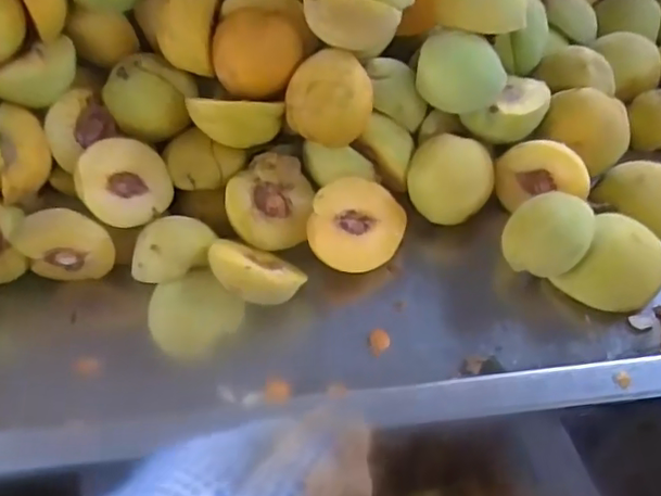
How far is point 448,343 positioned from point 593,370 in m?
0.093

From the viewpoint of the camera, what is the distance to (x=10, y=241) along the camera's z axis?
41.7 centimetres

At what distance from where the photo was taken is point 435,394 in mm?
324

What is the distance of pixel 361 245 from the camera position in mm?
413

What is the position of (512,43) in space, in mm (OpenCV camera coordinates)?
(130, -145, 453)

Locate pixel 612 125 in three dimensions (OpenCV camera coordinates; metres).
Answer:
(0.192, -0.084, 0.432)

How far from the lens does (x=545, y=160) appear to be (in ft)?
1.348

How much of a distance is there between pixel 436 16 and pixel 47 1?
0.255 meters

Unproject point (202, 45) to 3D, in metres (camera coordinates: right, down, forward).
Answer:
(-0.083, -0.131, 0.415)

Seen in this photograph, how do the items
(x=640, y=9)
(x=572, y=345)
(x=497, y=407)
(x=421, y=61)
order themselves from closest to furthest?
(x=497, y=407) < (x=572, y=345) < (x=421, y=61) < (x=640, y=9)

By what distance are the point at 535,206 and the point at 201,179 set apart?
0.723 feet

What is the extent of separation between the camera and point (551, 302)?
40.1 cm

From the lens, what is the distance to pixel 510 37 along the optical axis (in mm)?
451

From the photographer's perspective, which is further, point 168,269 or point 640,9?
point 640,9

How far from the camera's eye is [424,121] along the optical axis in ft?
1.452

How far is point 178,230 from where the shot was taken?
1.335 ft

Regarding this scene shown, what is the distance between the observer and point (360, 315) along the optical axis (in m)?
0.406

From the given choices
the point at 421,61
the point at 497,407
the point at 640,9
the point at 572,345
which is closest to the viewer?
the point at 497,407

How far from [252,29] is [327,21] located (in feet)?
0.158

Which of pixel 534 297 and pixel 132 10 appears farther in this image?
pixel 132 10

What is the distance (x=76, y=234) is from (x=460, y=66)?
0.891 ft

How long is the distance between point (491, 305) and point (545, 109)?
0.461ft
